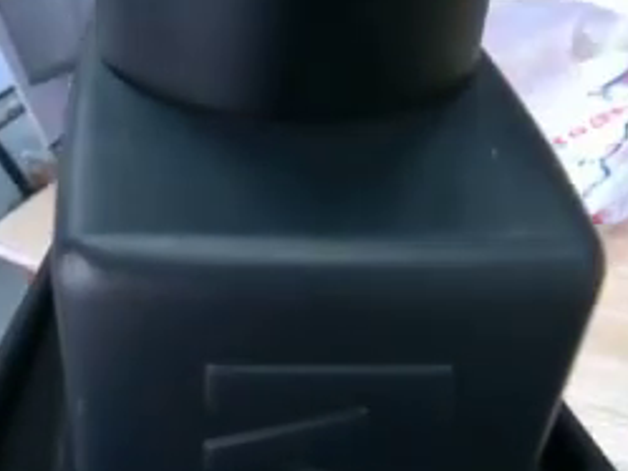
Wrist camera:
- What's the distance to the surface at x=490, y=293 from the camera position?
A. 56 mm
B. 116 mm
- A
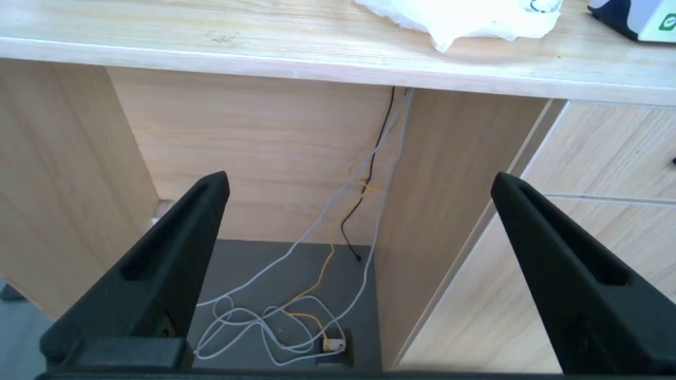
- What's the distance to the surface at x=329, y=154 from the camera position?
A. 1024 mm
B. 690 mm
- A
